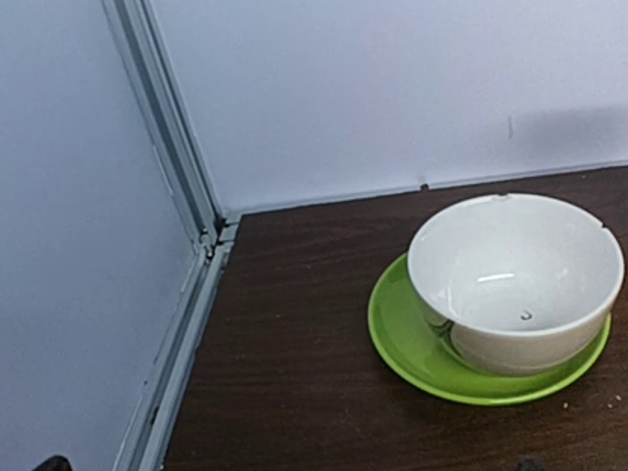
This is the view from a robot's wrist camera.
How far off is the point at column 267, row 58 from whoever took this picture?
About 43.2 centimeters.
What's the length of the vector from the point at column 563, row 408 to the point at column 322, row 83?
Straight line: 33.0 centimeters.
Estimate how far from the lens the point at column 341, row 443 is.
I'd say 26.1 centimeters.
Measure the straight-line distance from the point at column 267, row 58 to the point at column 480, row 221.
Just about 24.5 centimeters.
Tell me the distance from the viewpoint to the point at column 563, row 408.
Roughly 24.4 centimeters.
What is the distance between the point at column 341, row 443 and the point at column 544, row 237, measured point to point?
Approximately 16.9 centimeters.
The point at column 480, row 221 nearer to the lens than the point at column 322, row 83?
yes
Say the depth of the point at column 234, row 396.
The point at column 234, row 396 sits about 30.3 centimeters away.
